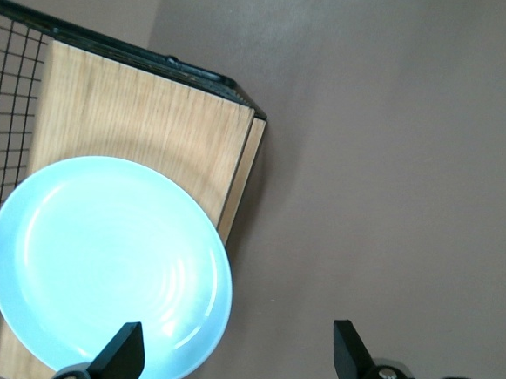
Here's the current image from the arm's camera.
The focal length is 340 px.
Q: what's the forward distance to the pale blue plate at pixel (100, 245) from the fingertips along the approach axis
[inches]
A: It's 4.0 inches.
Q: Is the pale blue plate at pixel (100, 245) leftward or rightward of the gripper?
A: Going by the photo, left.
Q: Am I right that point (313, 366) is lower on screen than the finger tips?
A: Yes.
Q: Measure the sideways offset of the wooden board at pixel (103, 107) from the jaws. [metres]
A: 0.102 metres left to line up with the wooden board at pixel (103, 107).
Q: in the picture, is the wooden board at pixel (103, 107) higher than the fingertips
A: Yes.
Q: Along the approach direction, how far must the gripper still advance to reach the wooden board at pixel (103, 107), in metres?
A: 0.093 metres in the pointing direction.
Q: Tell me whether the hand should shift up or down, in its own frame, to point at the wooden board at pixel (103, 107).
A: In the end effector's frame, the vertical direction toward the wooden board at pixel (103, 107) is up.
